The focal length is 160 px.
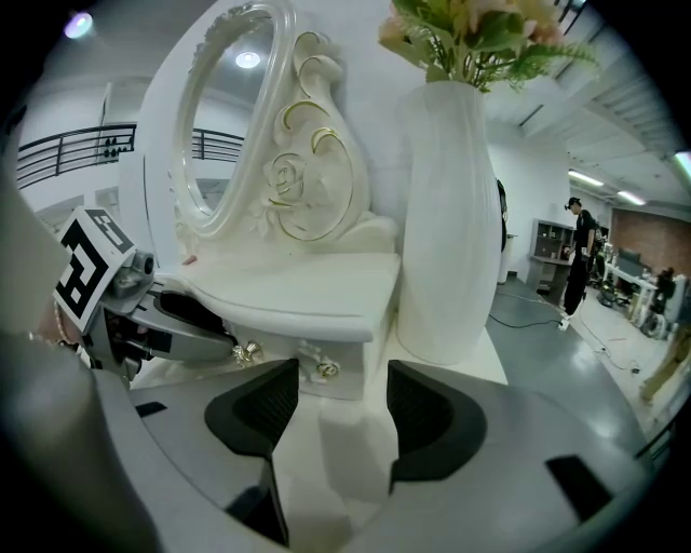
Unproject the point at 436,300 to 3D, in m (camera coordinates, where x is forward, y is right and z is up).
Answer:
(0.127, 0.080, -0.017)

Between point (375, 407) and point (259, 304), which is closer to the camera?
point (259, 304)

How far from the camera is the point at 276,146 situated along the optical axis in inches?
6.84

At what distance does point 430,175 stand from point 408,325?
136 mm

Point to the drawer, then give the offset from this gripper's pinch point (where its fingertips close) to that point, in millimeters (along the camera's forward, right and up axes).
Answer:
(279, 346), offset (-3, -37, 8)

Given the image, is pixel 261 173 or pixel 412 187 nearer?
pixel 412 187

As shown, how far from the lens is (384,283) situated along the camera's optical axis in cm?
10.6

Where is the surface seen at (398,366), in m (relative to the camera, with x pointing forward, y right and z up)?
(0.084, 0.032, -0.049)

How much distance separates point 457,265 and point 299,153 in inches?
8.13

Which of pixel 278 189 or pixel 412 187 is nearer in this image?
pixel 412 187

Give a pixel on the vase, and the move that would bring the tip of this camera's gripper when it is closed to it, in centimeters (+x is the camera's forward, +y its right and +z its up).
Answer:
[452,216], offset (-0.5, 8.8, 10.0)

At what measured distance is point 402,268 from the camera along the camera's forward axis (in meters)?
0.157

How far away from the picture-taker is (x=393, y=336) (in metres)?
0.180

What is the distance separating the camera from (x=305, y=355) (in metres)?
0.097

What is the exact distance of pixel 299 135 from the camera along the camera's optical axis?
15.8 cm

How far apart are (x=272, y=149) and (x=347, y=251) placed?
0.177m

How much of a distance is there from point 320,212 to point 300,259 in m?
0.072

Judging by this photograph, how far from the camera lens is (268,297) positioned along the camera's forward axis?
0.094 metres

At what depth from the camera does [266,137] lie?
16.6cm
